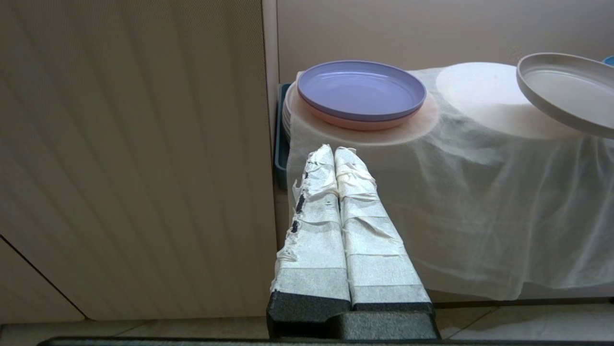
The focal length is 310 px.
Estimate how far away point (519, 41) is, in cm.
66.3
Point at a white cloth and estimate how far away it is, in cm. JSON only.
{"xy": [495, 196], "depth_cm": 44.7}
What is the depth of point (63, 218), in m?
0.425
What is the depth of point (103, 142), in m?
0.340
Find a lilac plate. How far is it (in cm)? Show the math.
Pixel: (359, 90)
Endpoints: (297, 85), (425, 96)
Span in the image = √((425 - 297)² + (96 - 85)²) = 128 px
Real span ≈ 19.3 cm
Depth = focal length × real span / span in the image = 310 × 19.3 / 128 = 46.7 cm
